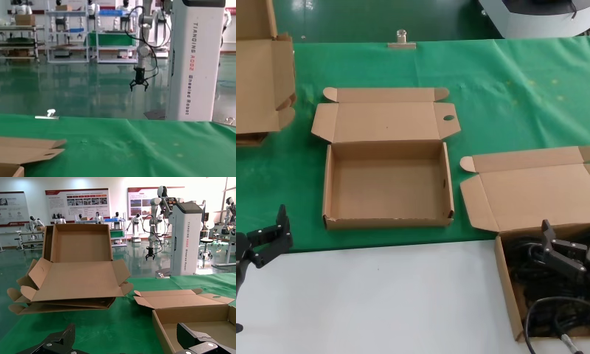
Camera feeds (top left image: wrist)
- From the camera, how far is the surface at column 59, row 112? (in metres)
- around 2.961m
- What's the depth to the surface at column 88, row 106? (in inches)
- around 124.0in
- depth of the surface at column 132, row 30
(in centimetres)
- around 509.7cm
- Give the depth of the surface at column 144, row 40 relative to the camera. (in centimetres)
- around 197.4cm
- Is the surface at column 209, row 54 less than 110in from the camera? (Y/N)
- Y
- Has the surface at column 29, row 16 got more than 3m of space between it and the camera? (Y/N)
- Y
